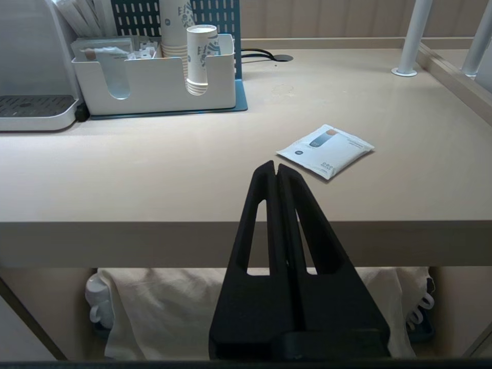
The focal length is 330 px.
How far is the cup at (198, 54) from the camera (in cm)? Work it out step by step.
Physical size ≈ 5.5 cm
Edges: (187, 54), (219, 54)
Apparent size = 219 - 187 = 32 px
Depth = focal length * physical size / apparent size = 330 * 5.5 / 32 = 56.7 cm
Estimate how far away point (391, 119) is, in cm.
60.1
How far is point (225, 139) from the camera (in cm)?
55.6
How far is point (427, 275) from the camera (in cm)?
71.3
